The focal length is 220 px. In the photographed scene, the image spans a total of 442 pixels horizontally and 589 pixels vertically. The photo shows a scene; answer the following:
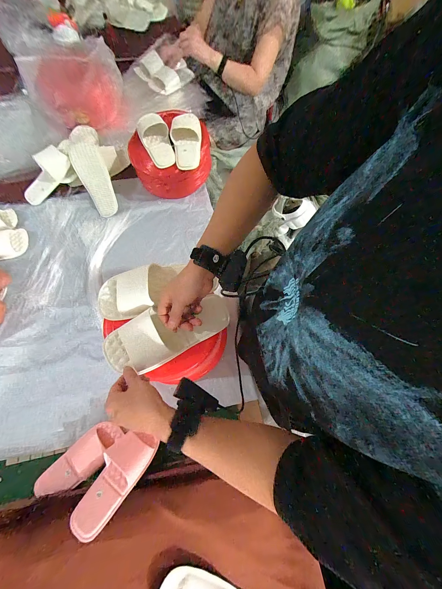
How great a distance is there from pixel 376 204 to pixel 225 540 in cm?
69.5

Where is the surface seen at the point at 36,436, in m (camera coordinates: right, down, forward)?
(-0.507, 0.391, 0.610)

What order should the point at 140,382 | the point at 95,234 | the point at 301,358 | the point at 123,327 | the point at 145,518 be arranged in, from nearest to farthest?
the point at 301,358, the point at 140,382, the point at 123,327, the point at 145,518, the point at 95,234

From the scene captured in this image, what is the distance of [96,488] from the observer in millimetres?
515

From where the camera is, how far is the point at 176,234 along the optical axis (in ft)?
2.724

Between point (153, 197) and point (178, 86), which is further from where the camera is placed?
point (178, 86)

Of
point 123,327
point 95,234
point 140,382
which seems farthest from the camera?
point 95,234

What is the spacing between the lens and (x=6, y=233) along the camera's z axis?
795 mm

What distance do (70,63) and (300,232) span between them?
1.213 metres

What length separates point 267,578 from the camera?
1.568 feet

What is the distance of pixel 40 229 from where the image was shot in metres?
0.823

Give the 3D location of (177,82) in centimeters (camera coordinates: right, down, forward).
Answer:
(-18.9, -93.3, 97.7)

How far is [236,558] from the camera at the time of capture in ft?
1.581

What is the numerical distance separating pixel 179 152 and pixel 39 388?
33.75 inches

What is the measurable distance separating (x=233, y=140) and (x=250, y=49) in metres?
0.345

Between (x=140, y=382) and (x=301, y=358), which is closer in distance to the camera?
(x=301, y=358)

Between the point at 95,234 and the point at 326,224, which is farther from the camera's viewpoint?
the point at 95,234

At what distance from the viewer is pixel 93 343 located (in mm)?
691

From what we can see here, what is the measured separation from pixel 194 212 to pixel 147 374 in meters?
0.636

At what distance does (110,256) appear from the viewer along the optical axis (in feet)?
2.638

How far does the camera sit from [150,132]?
774 mm

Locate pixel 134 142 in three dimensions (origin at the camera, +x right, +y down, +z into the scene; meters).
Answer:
(-0.304, -0.536, 0.783)

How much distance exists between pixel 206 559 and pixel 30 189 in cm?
125.9
